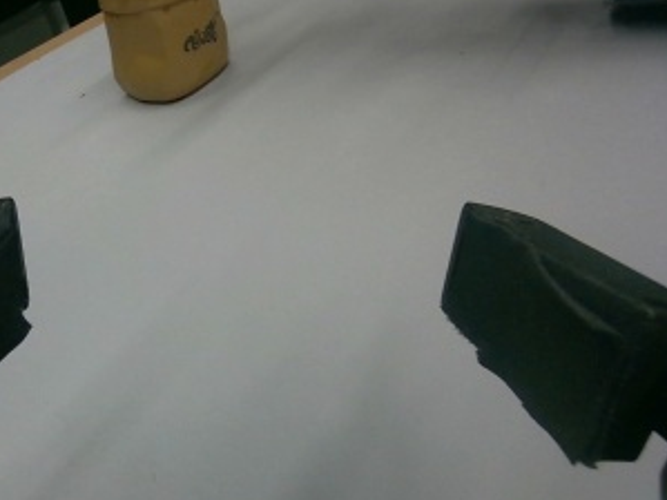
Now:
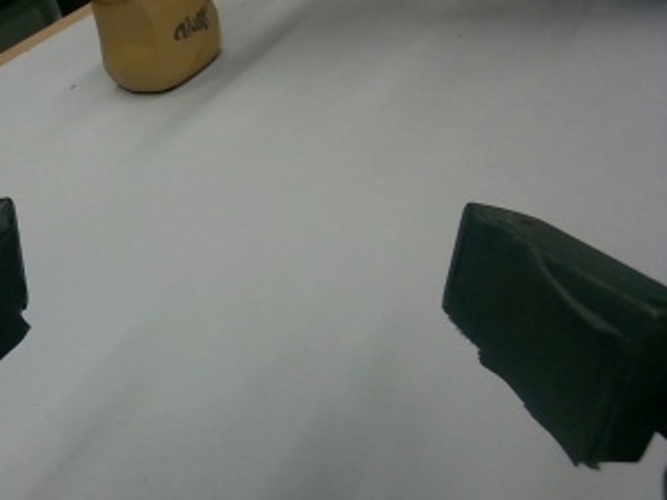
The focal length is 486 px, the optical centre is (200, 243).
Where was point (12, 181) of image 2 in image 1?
[20, 186]
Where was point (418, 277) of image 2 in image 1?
[420, 285]
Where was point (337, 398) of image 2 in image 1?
[342, 400]
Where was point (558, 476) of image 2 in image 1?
[557, 475]
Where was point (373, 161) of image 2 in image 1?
[377, 172]
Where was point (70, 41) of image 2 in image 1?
[81, 50]
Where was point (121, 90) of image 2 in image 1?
[130, 99]
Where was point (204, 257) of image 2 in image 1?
[211, 263]
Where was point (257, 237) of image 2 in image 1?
[264, 244]
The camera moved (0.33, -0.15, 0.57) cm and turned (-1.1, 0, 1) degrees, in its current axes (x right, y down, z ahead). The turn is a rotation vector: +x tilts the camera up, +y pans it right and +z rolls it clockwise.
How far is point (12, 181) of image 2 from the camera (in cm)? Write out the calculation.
In image 1: (20, 186)
Lens distortion: small
With the camera's turn undone = (20, 186) rotated by (1.1, 0, -1) degrees = (19, 180)
Disparity in x = 19 − 12 = 7 px, too small to triangulate
Depth by eye ≈ 28.5 cm
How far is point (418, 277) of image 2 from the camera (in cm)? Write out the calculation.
In image 1: (420, 285)
Lens distortion: small
With the camera's turn undone = (420, 285) rotated by (1.1, 0, -1) degrees = (420, 272)
Disparity in y = 272 − 277 = -5 px, too small to triangulate
Depth by eye ≈ 17.1 cm
